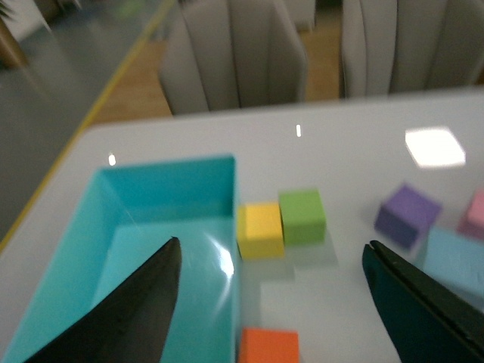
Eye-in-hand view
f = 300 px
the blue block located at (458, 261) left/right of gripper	right
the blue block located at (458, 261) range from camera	36 centimetres
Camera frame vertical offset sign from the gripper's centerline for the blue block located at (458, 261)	down
